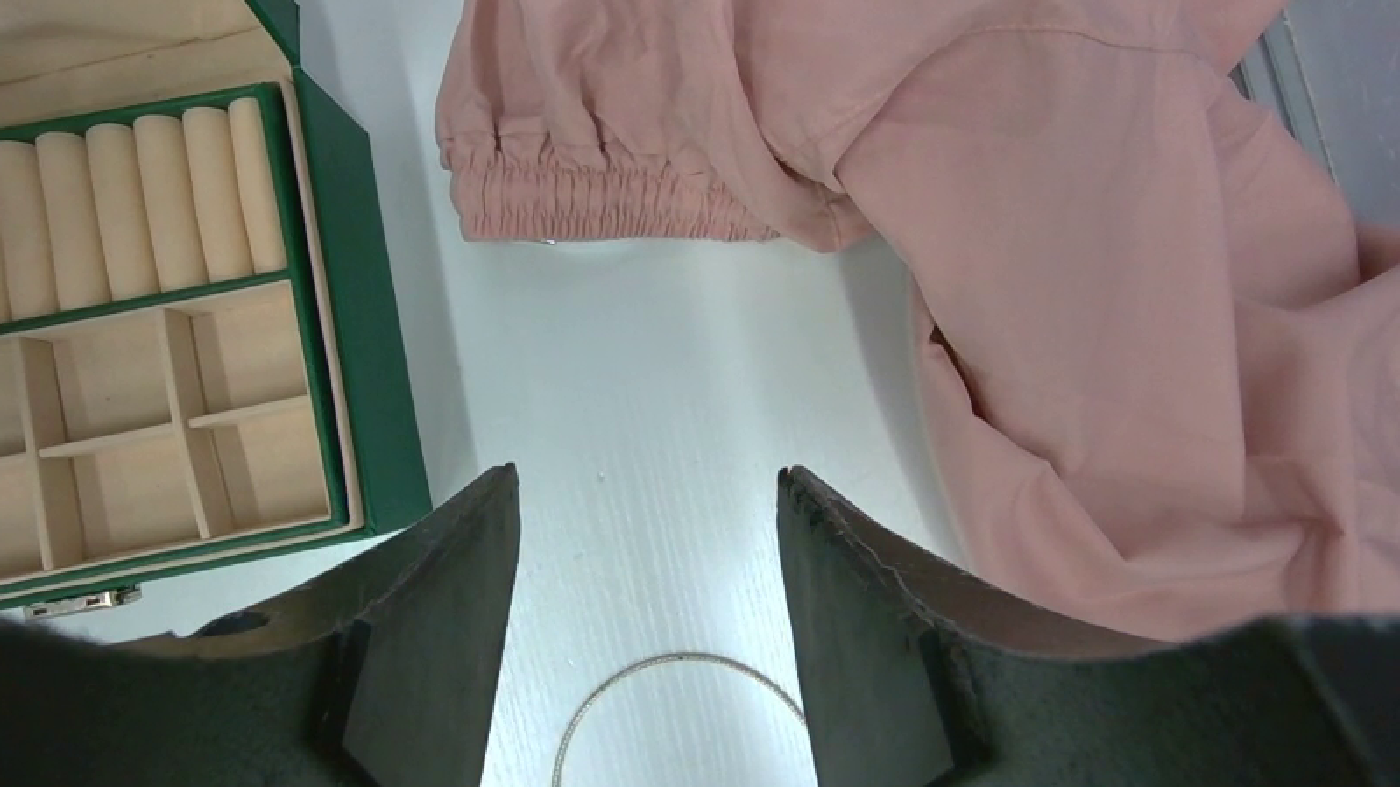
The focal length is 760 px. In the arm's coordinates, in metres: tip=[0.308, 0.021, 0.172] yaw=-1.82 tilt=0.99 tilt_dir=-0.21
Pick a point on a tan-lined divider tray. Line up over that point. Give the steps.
Tan-lined divider tray: at (123, 426)
Going straight down, the gripper lands at: (673, 474)
Error right in the picture ≈ -0.198 m
Error up in the picture ≈ 0.018 m
Picture right, in the arm's axes = (cos(yaw), sin(yaw)) = (cos(-1.82), sin(-1.82)) = (-0.247, -0.969)
Picture up, in the arm's axes = (-sin(yaw), cos(yaw)) = (0.969, -0.247)
Move = error right × picture right + error up × picture up = -0.198 × (-0.247, -0.969) + 0.018 × (0.969, -0.247) = (0.066, 0.187) m
Target = tip + move = (0.308, 0.021) + (0.066, 0.187) = (0.374, 0.208) m
Length of the move = √(0.066² + 0.187²) = 0.198 m
Lined up already (within 0.02 m)? 0.198 ≥ 0.02, so no
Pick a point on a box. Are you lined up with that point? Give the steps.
Box: at (169, 419)
Going straight down, the gripper lands at: (673, 474)
Error right in the picture ≈ -0.181 m
Error up in the picture ≈ 0.020 m
Picture right, in the arm's axes = (cos(yaw), sin(yaw)) = (cos(-1.82), sin(-1.82)) = (-0.247, -0.969)
Picture up, in the arm's axes = (-sin(yaw), cos(yaw)) = (0.969, -0.247)
Move = error right × picture right + error up × picture up = -0.181 × (-0.247, -0.969) + 0.020 × (0.969, -0.247) = (0.064, 0.170) m
Target = tip + move = (0.308, 0.021) + (0.064, 0.170) = (0.372, 0.191) m
Length of the move = √(0.064² + 0.170²) = 0.182 m
Lined up (within 0.02 m)? 0.182 ≥ 0.02, so no
